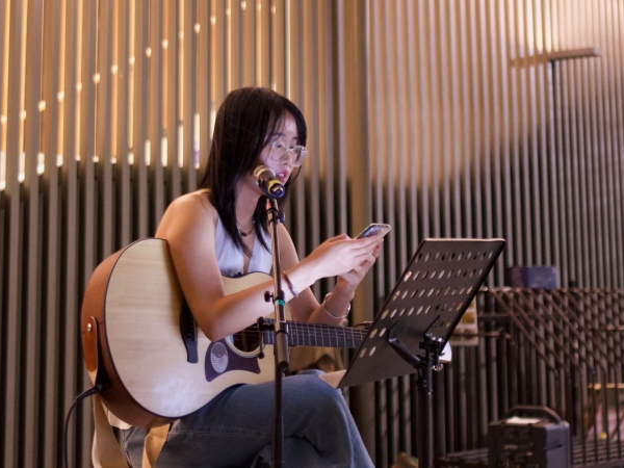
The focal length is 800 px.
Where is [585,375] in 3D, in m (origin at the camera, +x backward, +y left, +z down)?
(-6.53, -2.24, 1.17)

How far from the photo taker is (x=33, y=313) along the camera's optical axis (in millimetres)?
3562

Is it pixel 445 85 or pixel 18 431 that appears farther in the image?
pixel 445 85

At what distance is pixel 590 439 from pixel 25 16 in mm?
4349

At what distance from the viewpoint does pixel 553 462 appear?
397cm

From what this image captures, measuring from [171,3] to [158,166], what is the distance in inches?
33.7

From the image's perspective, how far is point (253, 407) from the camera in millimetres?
2099

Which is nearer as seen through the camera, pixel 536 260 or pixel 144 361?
pixel 144 361

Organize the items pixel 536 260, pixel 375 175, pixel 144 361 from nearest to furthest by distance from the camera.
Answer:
pixel 144 361, pixel 375 175, pixel 536 260

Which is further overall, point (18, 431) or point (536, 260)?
point (536, 260)

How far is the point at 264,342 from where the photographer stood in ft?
7.80

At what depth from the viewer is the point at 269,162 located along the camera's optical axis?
247 cm

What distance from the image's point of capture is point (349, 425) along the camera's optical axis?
206 centimetres

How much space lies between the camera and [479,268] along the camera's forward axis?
2311 millimetres

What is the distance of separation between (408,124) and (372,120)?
353 millimetres

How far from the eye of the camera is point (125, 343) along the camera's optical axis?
83.0 inches

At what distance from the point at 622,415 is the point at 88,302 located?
13.9ft

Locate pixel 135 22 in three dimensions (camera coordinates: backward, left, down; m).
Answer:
(-4.01, 0.88, -1.05)

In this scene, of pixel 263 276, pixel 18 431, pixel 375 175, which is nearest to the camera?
pixel 263 276

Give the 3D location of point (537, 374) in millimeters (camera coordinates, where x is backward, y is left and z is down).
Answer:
(-5919, -1674, 1048)

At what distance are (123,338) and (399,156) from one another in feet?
10.9

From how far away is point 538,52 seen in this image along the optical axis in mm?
6214

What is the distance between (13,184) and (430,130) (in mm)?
2845
